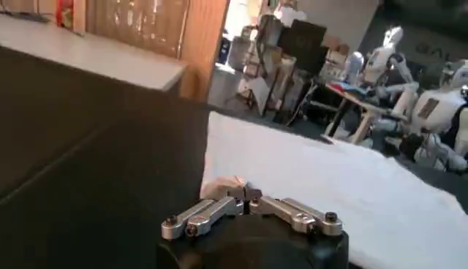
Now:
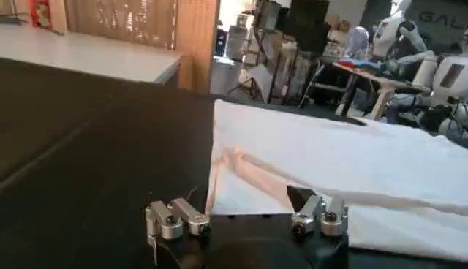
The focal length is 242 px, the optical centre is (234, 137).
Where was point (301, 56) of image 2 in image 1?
[297, 74]
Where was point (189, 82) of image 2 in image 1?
[190, 87]
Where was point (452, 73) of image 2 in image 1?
[428, 106]
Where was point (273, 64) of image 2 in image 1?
[272, 78]
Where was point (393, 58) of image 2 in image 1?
[383, 85]
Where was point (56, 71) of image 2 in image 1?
[83, 72]
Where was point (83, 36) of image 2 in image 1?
[100, 37]
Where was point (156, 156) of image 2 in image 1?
[162, 148]
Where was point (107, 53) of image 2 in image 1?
[121, 58]
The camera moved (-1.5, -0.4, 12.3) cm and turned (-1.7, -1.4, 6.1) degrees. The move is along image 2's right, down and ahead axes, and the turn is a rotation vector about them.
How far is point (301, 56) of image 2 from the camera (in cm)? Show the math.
In image 1: (297, 74)
Lens distortion: small
With the camera's turn undone = (297, 74) rotated by (1.7, 1.4, -6.1) degrees = (296, 59)
Parallax in x = 296 - 301 = -5 px, too small to triangulate
Estimated depth ≈ 240.9 cm
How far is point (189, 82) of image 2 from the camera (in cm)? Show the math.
In image 1: (190, 87)
Lens distortion: small
With the camera's turn undone = (190, 87) rotated by (1.7, 1.4, -6.1) degrees = (190, 84)
Parallax in y = 84 - 82 = 2 px, too small to triangulate
Estimated depth ≈ 114.9 cm
